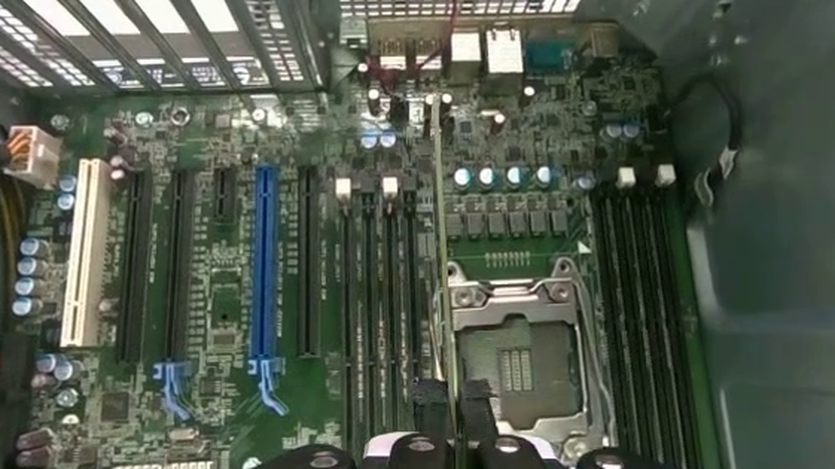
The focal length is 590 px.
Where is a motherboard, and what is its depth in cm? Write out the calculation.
Location: (261, 316)
Endpoints: (17, 323), (683, 254)
Span in the image = sqrt((683 - 17)**2 + (323 - 254)**2) = 670 px
Actual span ~ 31.5 cm
Depth = focal length * actual span / span in the image = 590 * 31.5 / 670 = 27.7 cm
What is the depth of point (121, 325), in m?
0.26
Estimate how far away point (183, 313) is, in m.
0.27
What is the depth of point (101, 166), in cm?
27.5
